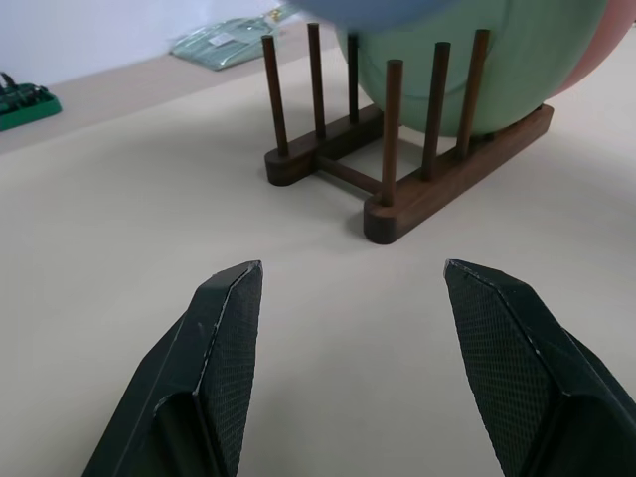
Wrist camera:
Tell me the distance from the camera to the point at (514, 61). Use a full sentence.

From the lens, the point at (514, 61) is about 8.4 inches away.

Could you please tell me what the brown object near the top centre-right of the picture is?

A wooden dish rack

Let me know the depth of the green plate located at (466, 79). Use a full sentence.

The green plate located at (466, 79) appears at a camera distance of 9.3 inches.

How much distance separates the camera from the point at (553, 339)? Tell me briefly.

The depth of the point at (553, 339) is 2.6 inches.

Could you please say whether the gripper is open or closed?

The gripper is open.

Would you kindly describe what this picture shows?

A gripper's two dark fingers reach over a pale tabletop towards a brown wooden rack holding colourful plates or similar rounded items, with a clear packet and a small green object in the background.

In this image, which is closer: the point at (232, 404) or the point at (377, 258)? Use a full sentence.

Checking the point at (232, 404) against the point at (377, 258), the one with less depth is the point at (232, 404).

